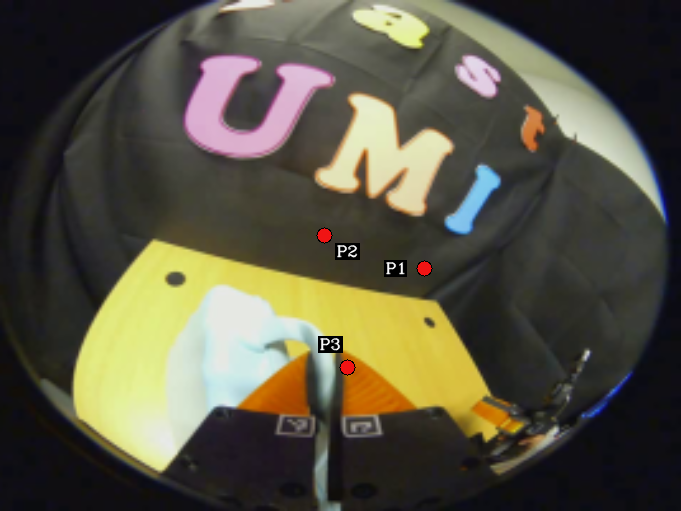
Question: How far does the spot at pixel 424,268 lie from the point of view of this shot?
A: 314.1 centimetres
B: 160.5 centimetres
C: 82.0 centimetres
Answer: C: 82.0 centimetres

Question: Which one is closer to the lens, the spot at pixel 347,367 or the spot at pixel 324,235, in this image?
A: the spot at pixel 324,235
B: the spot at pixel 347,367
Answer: B: the spot at pixel 347,367

